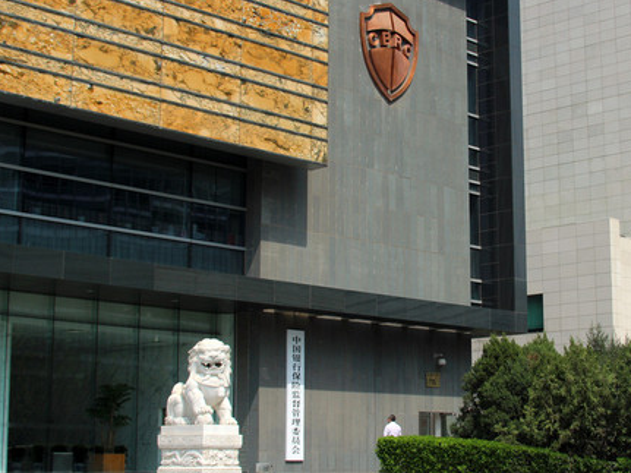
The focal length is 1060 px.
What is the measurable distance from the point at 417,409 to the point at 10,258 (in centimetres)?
1578

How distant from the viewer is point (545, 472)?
1151 inches

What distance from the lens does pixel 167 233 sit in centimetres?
3103

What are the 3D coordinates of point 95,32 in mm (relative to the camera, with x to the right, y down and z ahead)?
(-5549, -5154, 27097)

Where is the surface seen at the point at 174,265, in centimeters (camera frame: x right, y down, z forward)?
(-404, 84, 3077)

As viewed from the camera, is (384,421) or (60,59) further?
(384,421)

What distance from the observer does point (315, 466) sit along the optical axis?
33.0m

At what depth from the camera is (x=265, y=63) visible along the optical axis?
3086 cm

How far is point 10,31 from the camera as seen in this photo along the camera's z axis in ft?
83.9

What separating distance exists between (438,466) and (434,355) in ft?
25.0

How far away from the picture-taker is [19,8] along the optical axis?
84.7ft

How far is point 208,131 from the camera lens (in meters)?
29.1

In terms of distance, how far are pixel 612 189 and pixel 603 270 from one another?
8.56 meters

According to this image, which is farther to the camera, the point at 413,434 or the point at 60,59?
the point at 413,434

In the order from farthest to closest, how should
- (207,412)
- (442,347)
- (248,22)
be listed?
(442,347) > (248,22) > (207,412)

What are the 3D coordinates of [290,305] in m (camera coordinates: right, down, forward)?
(-0.74, 2.05, 31.63)

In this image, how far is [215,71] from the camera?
2955 centimetres

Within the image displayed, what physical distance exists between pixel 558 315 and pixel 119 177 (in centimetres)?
2763

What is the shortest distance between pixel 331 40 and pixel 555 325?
885 inches

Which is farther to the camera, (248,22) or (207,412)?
(248,22)

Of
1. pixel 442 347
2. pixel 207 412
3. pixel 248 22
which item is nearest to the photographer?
pixel 207 412

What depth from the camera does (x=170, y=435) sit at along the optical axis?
25.6m

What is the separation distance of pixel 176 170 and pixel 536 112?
3370cm
